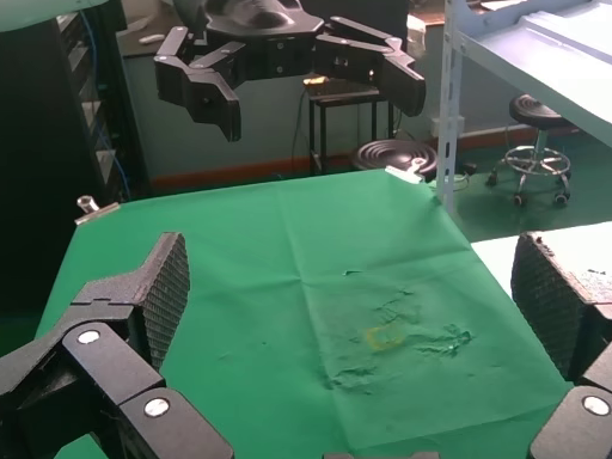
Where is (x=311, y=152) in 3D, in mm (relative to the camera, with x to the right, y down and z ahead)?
(31, -413, 2788)

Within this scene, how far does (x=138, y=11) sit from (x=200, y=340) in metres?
2.568

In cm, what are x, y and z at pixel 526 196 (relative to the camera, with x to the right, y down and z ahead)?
(115.1, -17.2, 267.5)

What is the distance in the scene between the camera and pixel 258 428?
1.783ft

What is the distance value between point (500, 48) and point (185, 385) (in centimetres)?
55.0

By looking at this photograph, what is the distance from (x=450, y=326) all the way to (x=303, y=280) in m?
0.212

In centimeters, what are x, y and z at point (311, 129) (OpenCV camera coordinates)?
(2.9, -51.6, 268.8)

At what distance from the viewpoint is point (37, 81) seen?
1.749m

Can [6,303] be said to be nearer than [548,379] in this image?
No

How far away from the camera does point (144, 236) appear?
0.863 metres

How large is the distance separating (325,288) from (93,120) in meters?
1.773

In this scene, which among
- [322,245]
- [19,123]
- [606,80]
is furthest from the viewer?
[19,123]

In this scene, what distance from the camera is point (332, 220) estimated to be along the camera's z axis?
856mm

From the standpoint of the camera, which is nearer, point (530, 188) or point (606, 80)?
point (606, 80)

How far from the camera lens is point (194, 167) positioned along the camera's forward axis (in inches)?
111.35

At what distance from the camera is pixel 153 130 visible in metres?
2.687

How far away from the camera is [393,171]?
0.979m

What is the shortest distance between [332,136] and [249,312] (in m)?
2.242

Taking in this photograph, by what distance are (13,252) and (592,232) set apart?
6.541 feet

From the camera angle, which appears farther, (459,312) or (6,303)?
(6,303)

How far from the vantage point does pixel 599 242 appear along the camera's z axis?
0.947m

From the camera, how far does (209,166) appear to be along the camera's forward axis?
9.299 ft

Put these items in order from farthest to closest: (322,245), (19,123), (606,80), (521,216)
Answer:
(521,216) → (19,123) → (322,245) → (606,80)
